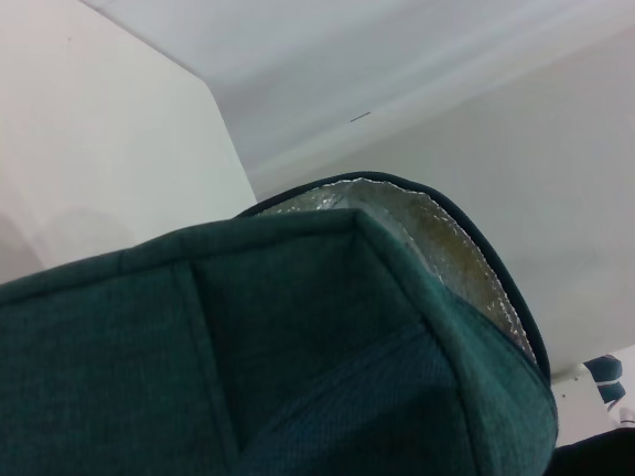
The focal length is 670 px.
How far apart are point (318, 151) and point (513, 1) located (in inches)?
20.59

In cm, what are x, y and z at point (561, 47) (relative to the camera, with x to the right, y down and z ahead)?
(47.4, -37.0, 132.9)

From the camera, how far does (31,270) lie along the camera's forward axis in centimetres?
34.8

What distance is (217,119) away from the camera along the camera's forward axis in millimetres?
775

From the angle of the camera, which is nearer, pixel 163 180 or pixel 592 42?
pixel 163 180

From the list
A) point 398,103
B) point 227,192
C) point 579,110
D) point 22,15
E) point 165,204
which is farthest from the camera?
point 579,110

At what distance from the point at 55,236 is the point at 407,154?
1171 mm

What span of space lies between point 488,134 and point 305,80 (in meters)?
0.664

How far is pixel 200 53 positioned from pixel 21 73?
0.320 meters

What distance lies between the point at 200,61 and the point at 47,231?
1.319 feet

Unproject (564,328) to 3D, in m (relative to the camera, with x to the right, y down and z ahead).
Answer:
(0.550, 0.203, 1.517)

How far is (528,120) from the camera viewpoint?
145.0cm

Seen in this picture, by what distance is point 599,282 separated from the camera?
4.907ft

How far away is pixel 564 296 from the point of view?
1.506 metres

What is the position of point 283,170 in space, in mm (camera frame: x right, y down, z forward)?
(-71, -143, 1406)

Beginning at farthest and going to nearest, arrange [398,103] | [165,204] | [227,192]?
1. [398,103]
2. [227,192]
3. [165,204]

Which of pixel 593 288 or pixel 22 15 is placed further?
pixel 593 288

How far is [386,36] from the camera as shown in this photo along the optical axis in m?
0.876

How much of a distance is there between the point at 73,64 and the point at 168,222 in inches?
5.31

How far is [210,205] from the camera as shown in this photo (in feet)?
2.103

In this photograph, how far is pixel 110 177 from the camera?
46.9cm

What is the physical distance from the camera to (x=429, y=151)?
147.7cm
